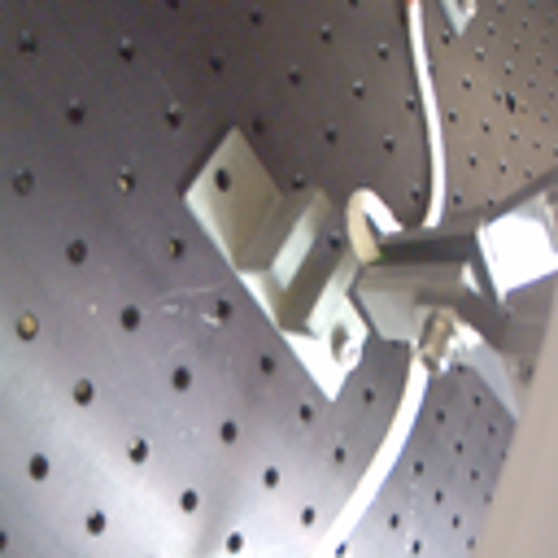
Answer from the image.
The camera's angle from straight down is 31 degrees.
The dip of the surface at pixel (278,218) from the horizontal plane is 87 degrees.
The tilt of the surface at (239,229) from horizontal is 1 degree.
